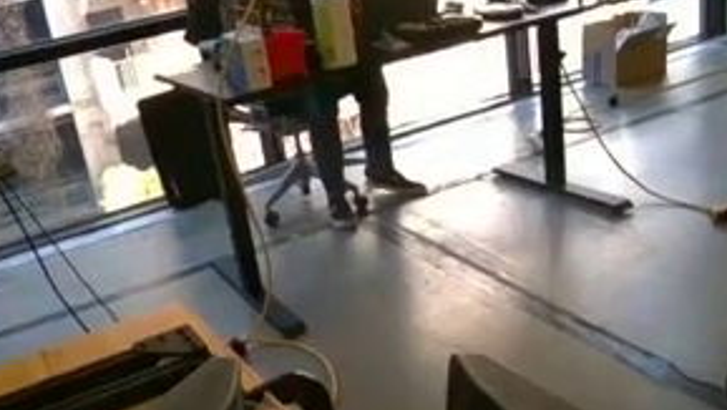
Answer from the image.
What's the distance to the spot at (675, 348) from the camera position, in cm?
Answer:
225.6cm
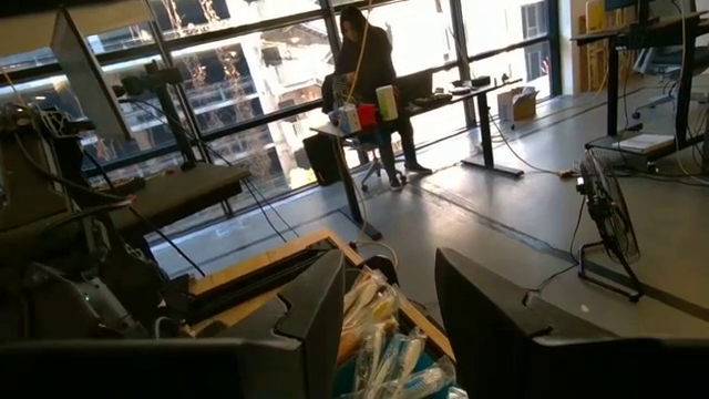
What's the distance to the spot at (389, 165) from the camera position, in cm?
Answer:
339.8cm
